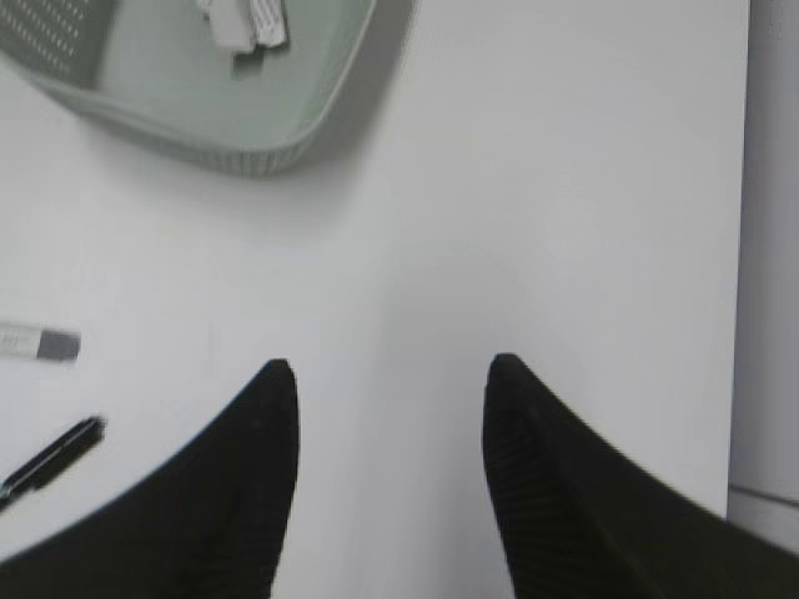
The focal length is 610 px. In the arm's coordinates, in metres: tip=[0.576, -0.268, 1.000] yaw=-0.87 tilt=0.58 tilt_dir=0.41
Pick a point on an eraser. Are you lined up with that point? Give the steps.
Eraser: at (36, 340)
Where the gripper would land: (314, 373)
Offset right in the picture ≈ -0.134 m
Offset up in the picture ≈ 0.019 m
Picture right, in the arm's axes = (cos(yaw), sin(yaw)) = (cos(-0.87), sin(-0.87)) = (0.645, -0.764)
Picture up, in the arm's axes = (-sin(yaw), cos(yaw)) = (0.764, 0.645)
Move = offset right · picture right + offset up · picture up = -0.134 · (0.645, -0.764) + 0.019 · (0.764, 0.645) = (-0.072, 0.115) m
New position = tip + move = (0.576, -0.268) + (-0.072, 0.115) = (0.504, -0.153) m
Length of the move = √((-0.072)² + 0.115²) = 0.136 m
Lined up (within 0.02 m)? 0.136 ≥ 0.02, so no
